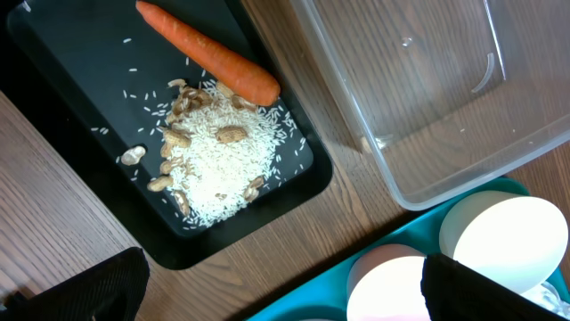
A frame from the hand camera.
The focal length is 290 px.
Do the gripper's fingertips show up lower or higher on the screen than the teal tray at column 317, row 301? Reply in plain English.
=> In the picture, the gripper's fingertips appear higher than the teal tray at column 317, row 301.
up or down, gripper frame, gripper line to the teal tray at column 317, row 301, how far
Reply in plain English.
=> The vertical component of the teal tray at column 317, row 301's offset from the gripper axis, in the wrist image, is 0.23 metres down.
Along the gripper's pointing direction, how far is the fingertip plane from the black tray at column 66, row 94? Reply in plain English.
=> The approach-axis offset between the TCP and the black tray at column 66, row 94 is 0.18 metres.
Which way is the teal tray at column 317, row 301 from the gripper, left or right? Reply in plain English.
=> Relative to the gripper, the teal tray at column 317, row 301 is on the right.
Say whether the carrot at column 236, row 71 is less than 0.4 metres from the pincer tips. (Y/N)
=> Y
